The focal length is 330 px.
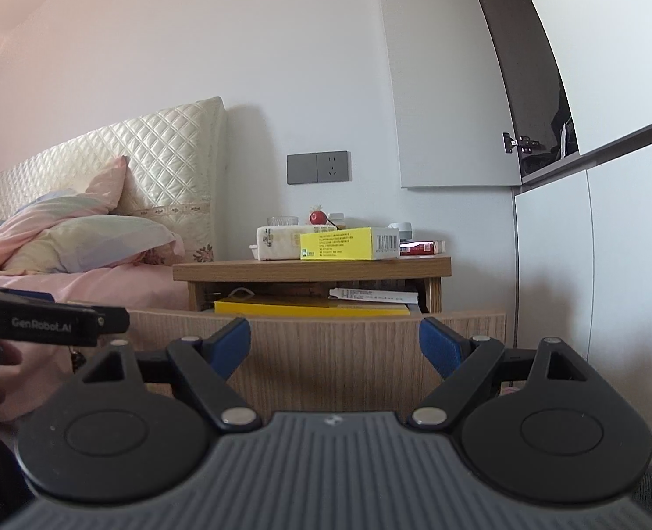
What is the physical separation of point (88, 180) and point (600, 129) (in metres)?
1.216

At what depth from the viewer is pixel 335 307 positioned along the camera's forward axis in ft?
1.431

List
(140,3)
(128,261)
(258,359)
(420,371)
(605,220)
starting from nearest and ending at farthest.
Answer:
1. (420,371)
2. (258,359)
3. (605,220)
4. (128,261)
5. (140,3)

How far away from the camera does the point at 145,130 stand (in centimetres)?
81.2

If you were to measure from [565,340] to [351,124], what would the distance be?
2.536ft

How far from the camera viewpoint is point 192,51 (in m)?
0.905

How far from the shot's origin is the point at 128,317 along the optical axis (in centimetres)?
19.8

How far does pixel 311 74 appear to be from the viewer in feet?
2.814

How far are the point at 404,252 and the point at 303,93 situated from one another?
24.38 inches

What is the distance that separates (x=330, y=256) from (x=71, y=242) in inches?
18.77

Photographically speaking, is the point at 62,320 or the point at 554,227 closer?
the point at 62,320

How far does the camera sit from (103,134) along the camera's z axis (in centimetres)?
85.1

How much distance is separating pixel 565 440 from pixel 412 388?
6.25 inches

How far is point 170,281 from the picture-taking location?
0.617 meters

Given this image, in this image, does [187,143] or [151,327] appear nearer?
[151,327]

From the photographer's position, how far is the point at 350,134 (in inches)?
33.62

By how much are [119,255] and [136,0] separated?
1.343m

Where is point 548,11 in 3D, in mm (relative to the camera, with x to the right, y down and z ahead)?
(444, -498, 379)

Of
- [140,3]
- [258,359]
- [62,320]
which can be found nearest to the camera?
[62,320]

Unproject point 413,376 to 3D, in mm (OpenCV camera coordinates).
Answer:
(55, 71, 194)

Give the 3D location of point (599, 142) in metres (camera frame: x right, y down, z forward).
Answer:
(0.452, -0.194, 0.368)

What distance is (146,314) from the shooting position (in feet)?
0.770

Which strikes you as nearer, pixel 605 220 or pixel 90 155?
pixel 605 220
